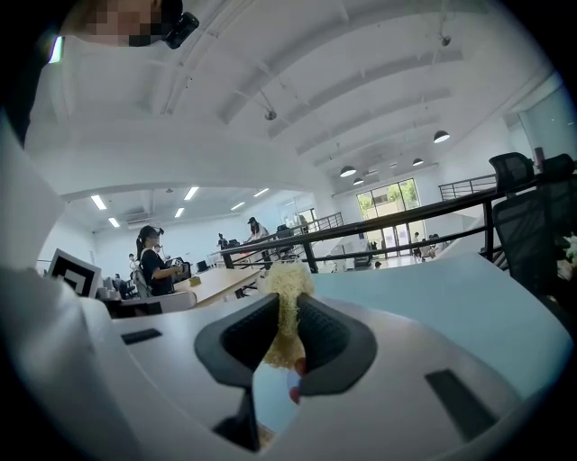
- Range to point x=286, y=273?
- 0.4ft
- how far point x=286, y=273 from point x=361, y=140
- 19.5ft
- From where this photo was taken, how far away is point x=196, y=140?
- 6.1ft
- What is the distance between the camera and point x=361, y=276?
- 2.2ft
- point x=361, y=140 vs point x=297, y=104, which is further away
- point x=361, y=140
- How do point x=344, y=210 and point x=236, y=159 compare, which is closer to the camera?
- point x=236, y=159
